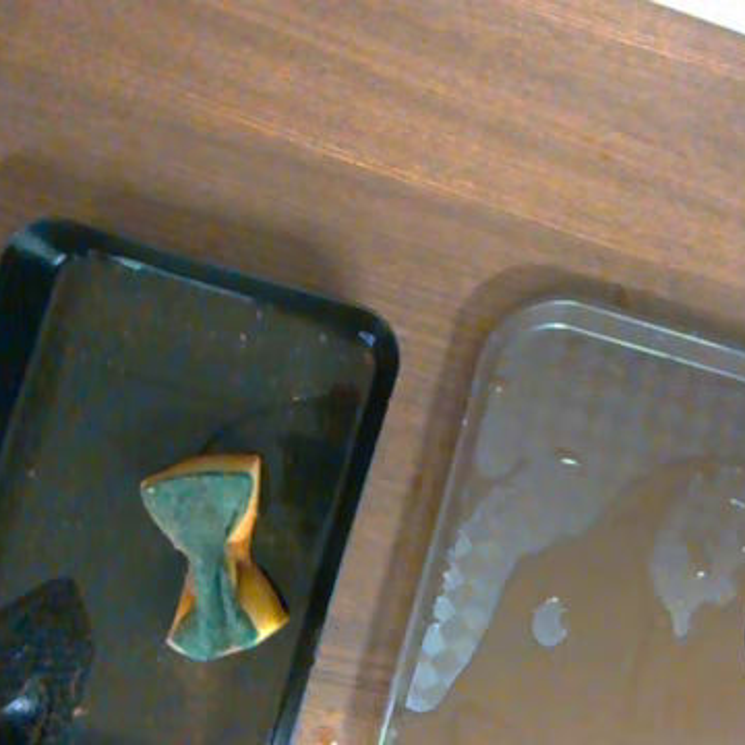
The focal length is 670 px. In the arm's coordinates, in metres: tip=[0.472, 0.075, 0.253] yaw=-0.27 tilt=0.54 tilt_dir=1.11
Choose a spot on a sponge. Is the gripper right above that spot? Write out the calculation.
Sponge: at (199, 497)
Going straight down, the gripper lands at: (365, 476)
Error right in the image ≈ -0.077 m
Error up in the image ≈ -0.009 m
Image right, in the arm's axes = (cos(yaw), sin(yaw)) = (cos(-0.27), sin(-0.27)) = (0.964, -0.267)
Image up, in the arm's axes = (-sin(yaw), cos(yaw)) = (0.267, 0.964)
Move = error right * image right + error up * image up = -0.077 * (0.964, -0.267) + (-0.009) * (0.267, 0.964) = (-0.077, 0.012) m
Goal = tip + move = (0.472, 0.075) + (-0.077, 0.012) = (0.395, 0.087) m
Length of the move = sqrt((-0.077)^2 + 0.012^2) = 0.078 m
Lined up (within 0.02 m)? 0.078 >= 0.02, so no
